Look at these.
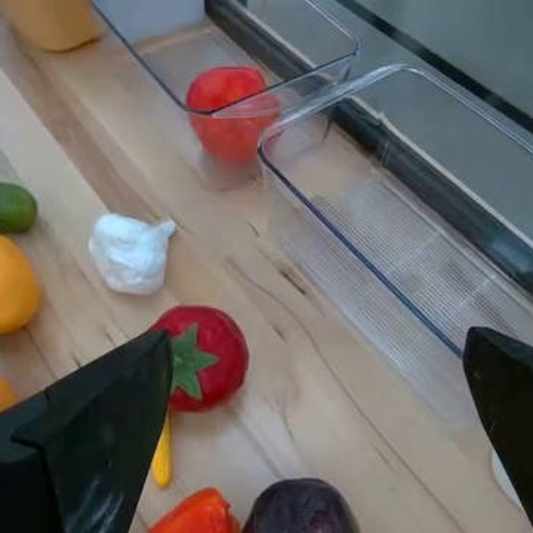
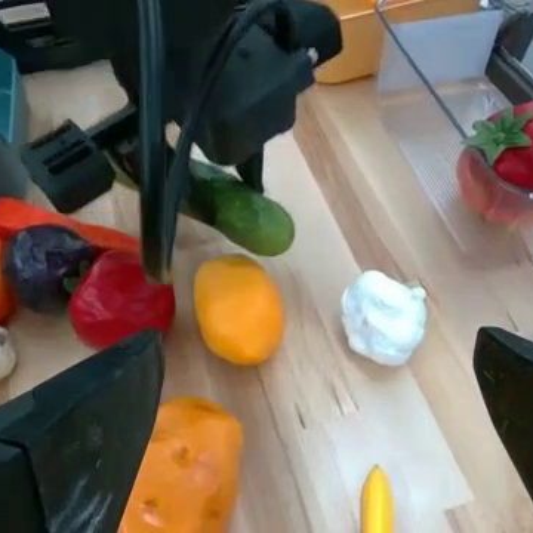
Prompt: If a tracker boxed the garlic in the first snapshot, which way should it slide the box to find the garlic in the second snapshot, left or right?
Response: right

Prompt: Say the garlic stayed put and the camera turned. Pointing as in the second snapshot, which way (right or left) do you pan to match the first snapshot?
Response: right

